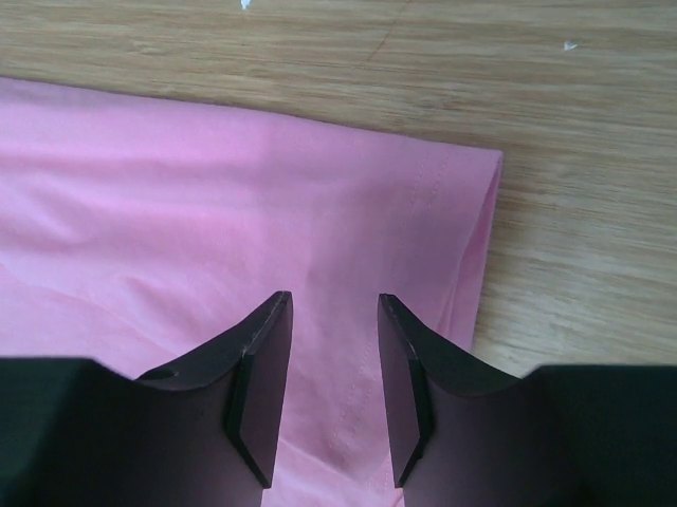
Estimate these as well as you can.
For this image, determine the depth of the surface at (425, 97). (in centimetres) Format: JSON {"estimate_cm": 14.5}
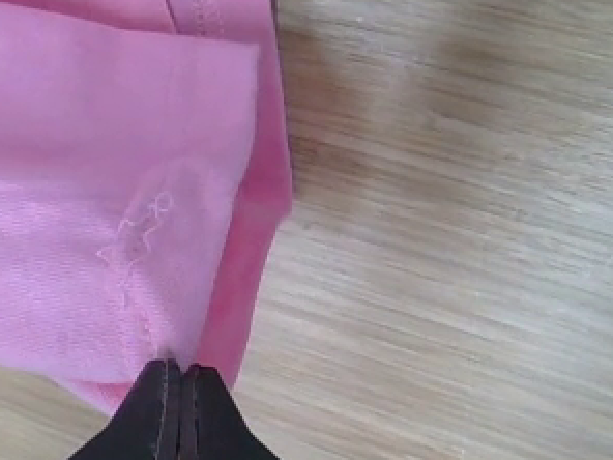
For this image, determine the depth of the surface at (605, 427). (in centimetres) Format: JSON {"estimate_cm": 22.8}
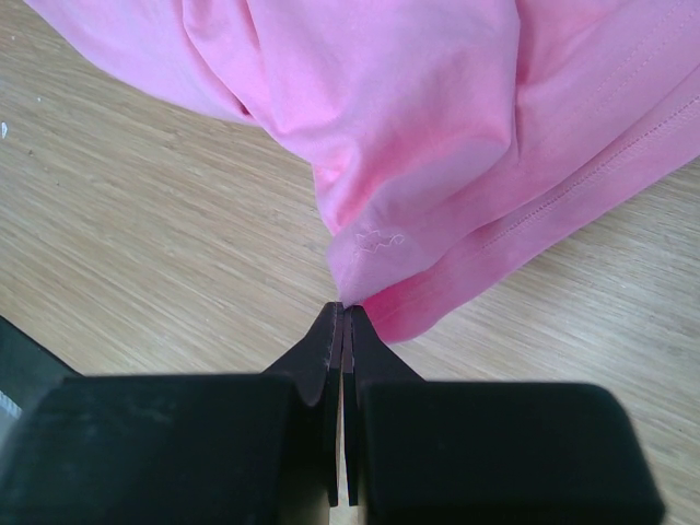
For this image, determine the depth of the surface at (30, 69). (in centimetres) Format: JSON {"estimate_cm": 38.7}
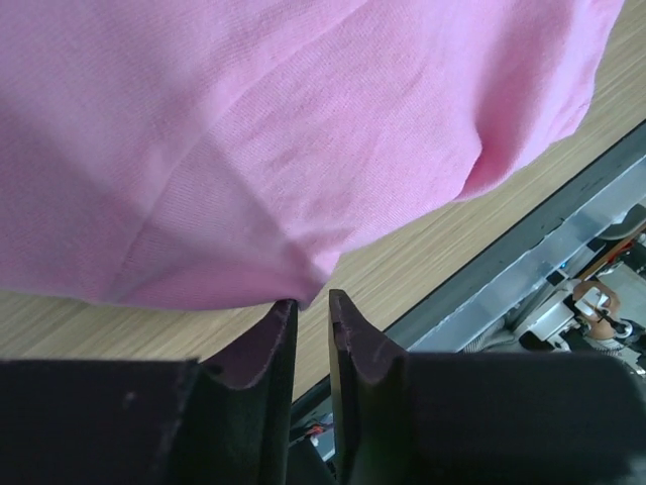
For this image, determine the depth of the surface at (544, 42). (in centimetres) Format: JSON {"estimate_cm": 12.5}
